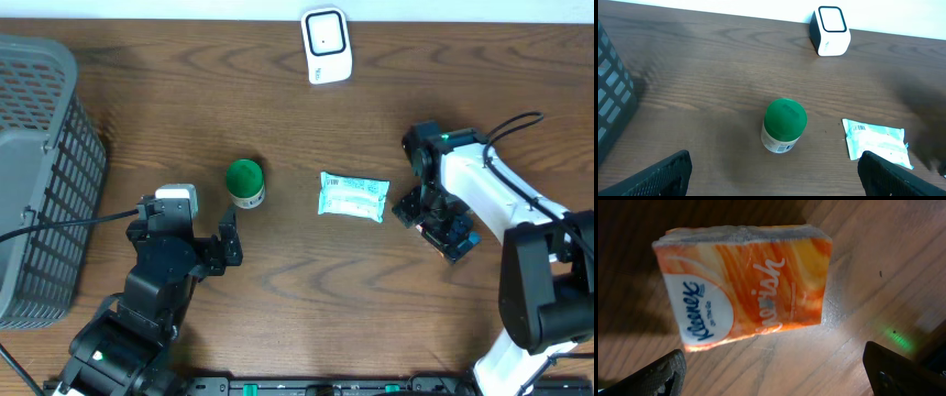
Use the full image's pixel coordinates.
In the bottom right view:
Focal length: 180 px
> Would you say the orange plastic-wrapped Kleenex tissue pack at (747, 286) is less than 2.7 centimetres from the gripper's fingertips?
No.
